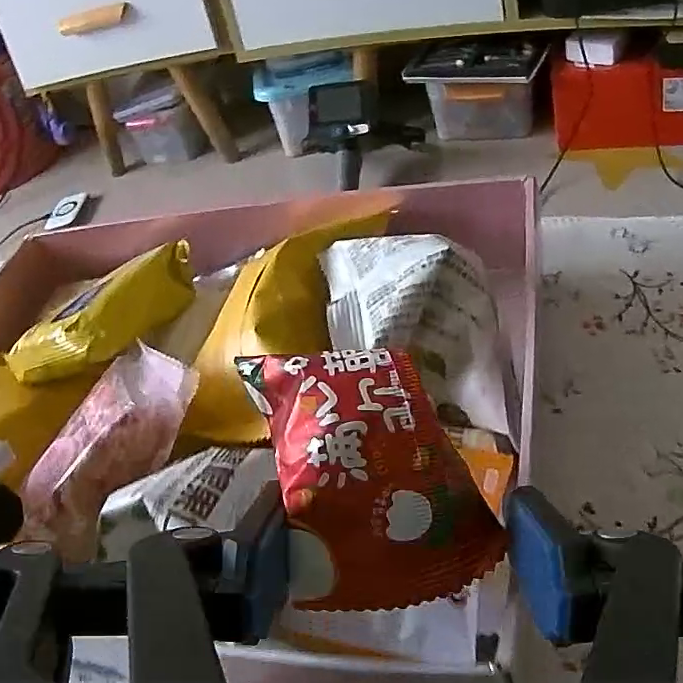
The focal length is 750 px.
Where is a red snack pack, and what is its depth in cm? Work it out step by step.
Position in the image: (391, 526)
Opposite edges: (282, 492), (455, 452)
Span in pixels = √((455 − 282)² + (492 − 452)²) = 178 px
True span ≈ 3.2 cm
Distance from the camera = focal length × true span ÷ span in pixels = 750 × 3.2 ÷ 178 = 13.5 cm
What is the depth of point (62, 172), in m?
1.232
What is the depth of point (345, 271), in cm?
25.5
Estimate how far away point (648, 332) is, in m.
0.278
